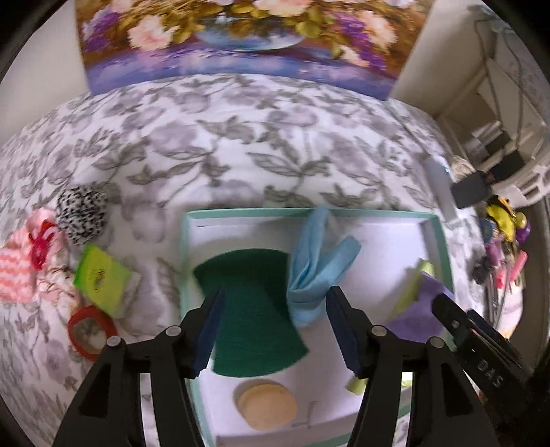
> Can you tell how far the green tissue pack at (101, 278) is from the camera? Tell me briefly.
Approximately 13.4 cm.
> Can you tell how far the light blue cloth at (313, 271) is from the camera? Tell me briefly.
Approximately 12.3 cm.
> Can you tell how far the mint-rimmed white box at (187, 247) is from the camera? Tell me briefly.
Approximately 15.7 cm.
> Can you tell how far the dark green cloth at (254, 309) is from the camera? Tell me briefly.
Approximately 14.3 cm.
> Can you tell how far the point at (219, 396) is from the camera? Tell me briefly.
Approximately 14.1 cm.
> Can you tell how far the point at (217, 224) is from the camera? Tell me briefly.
Approximately 18.2 cm.
